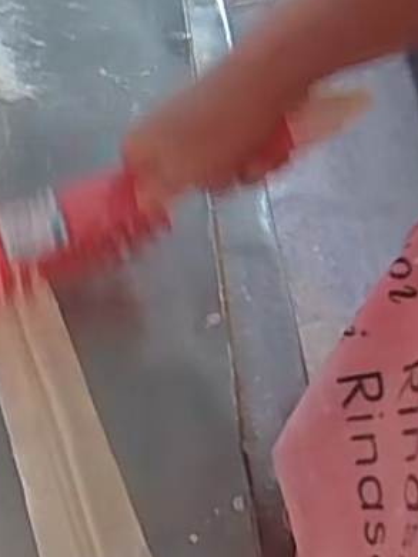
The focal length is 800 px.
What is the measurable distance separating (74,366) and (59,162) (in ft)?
0.52

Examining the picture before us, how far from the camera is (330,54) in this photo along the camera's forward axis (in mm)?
435

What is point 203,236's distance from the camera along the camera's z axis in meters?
0.57

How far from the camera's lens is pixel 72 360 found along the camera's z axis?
1.780ft

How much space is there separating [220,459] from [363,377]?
195 millimetres

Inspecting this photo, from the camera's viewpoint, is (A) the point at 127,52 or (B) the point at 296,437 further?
(A) the point at 127,52

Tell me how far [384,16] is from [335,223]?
1.12 meters

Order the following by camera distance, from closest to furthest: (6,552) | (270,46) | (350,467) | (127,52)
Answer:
(350,467), (270,46), (6,552), (127,52)

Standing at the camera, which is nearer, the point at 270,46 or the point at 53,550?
the point at 270,46

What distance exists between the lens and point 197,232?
0.57 metres

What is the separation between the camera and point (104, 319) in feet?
1.82

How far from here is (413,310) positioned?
340 mm

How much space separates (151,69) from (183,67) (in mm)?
26

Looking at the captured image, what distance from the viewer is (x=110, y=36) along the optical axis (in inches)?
25.84

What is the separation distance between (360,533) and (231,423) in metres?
0.19

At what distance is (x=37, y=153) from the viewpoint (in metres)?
0.60

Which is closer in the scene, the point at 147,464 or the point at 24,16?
the point at 147,464

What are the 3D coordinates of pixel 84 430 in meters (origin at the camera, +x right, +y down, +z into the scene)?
(-0.083, 0.101, 0.530)

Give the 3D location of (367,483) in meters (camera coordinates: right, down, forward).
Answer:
(0.070, 0.091, 0.361)

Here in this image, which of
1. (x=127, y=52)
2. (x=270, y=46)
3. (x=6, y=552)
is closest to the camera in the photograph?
(x=270, y=46)

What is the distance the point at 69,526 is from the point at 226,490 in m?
0.10

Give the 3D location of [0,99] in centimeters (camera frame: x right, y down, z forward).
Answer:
(-16.5, -14.1, 62.8)

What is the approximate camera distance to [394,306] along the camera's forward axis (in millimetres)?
350
